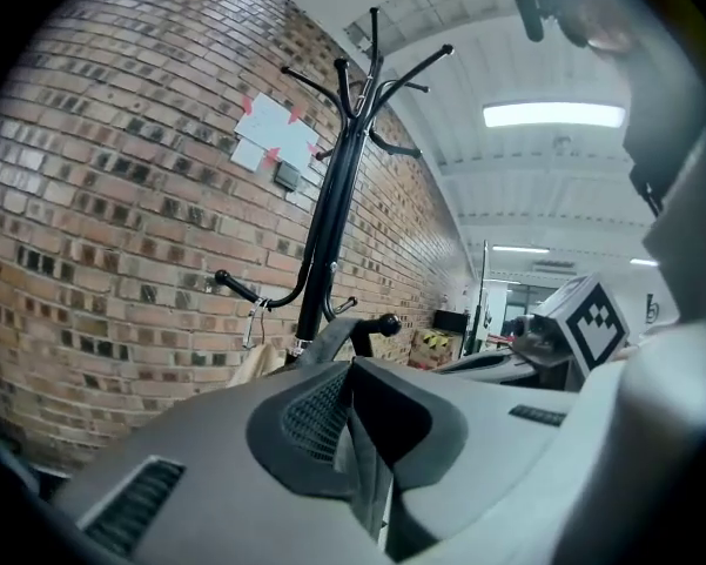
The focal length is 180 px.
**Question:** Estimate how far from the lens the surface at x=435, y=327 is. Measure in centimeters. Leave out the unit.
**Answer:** 209.6

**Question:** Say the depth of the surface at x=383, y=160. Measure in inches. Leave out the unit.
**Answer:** 37.7

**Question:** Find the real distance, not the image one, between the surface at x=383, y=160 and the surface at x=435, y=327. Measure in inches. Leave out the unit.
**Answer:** 76.4

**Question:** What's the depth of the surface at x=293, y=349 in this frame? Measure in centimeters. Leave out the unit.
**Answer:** 23.6

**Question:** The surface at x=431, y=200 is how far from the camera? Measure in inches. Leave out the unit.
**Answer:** 64.8

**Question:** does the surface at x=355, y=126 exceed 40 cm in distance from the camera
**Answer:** no

